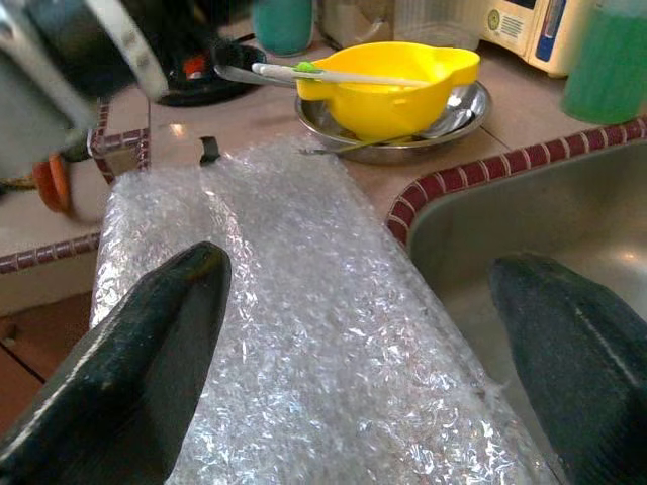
point column 584, row 464 distance to camera: 2.6 inches
depth gap point column 319, row 187 vs point column 199, row 439: 4.7 inches
estimated depth of point column 268, row 286: 8.8 inches
estimated 3D distance, point column 319, row 187 to point column 584, row 464: 9.3 inches
dist point column 315, row 364 to point column 268, row 286: 2.2 inches
point column 40, row 280/point column 509, row 215 closer to camera: Point column 509, row 215
